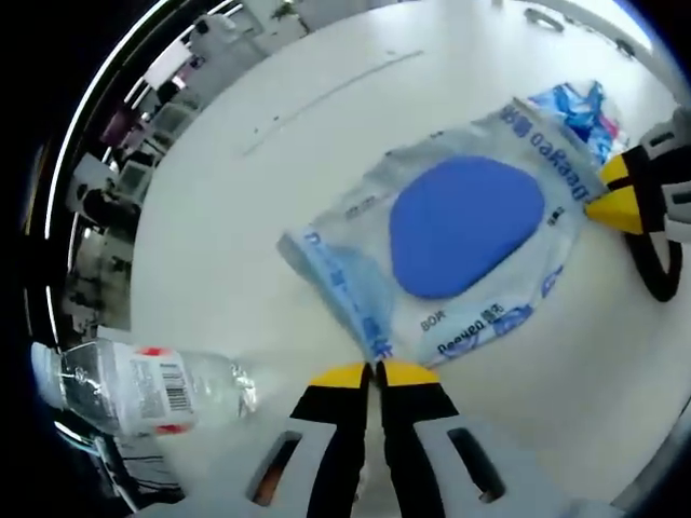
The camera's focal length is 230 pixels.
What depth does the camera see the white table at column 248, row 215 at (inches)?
Around 7.9 in.

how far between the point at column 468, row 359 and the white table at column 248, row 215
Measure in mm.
I get 220 mm.

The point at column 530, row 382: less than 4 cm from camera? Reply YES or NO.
NO.

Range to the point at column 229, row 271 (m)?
Approximately 0.189 m.

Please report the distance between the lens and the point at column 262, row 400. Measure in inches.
5.6 in, roughly.

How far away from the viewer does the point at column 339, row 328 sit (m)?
About 0.140 m.

